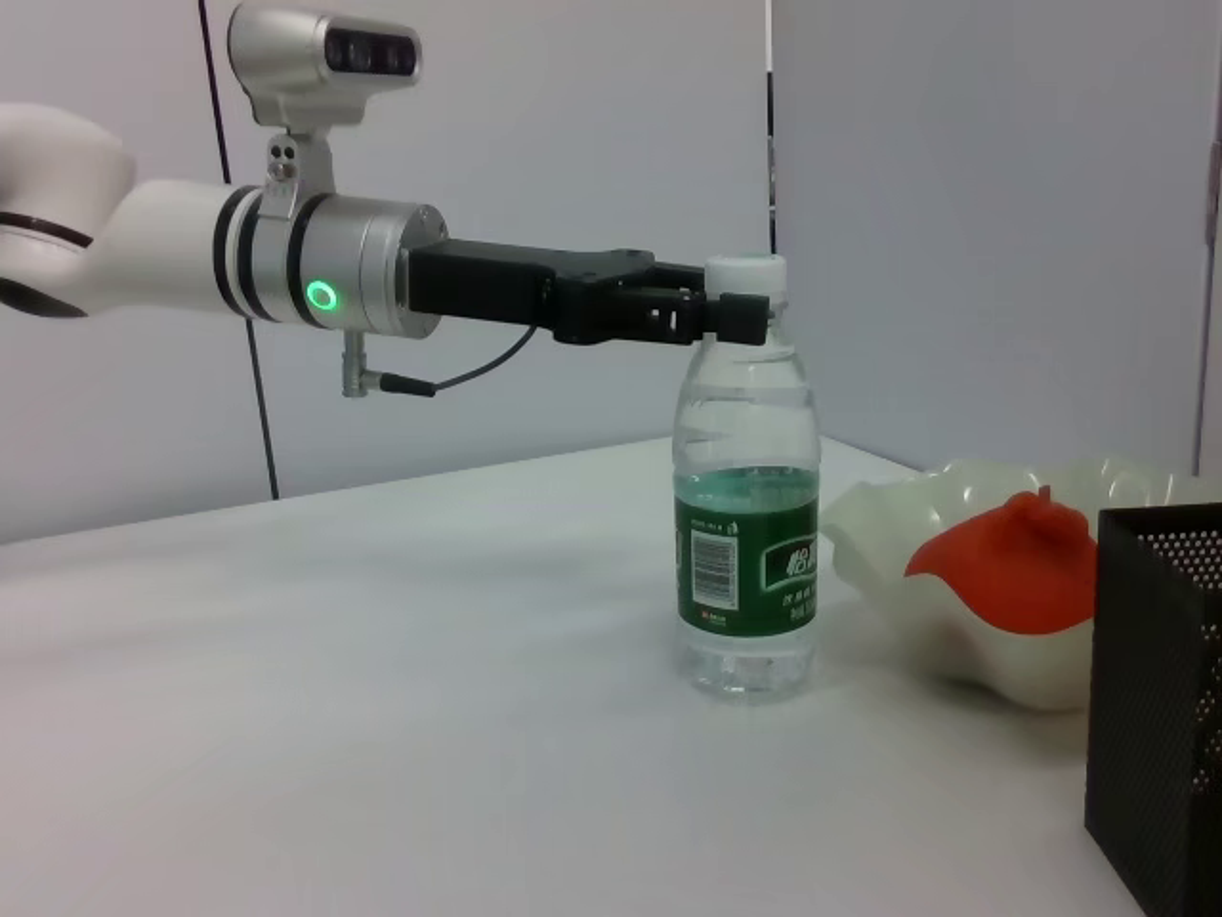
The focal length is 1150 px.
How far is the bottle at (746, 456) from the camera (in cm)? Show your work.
True span: about 17.9 cm
Opposite edges: (746, 256), (746, 696)
Span in the image = 696 - 256 = 440 px
Distance from the camera = focal length * true span / span in the image = 1150 * 17.9 / 440 = 46.8 cm
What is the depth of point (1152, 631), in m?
0.32
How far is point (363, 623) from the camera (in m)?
0.59
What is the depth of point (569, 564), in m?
0.66
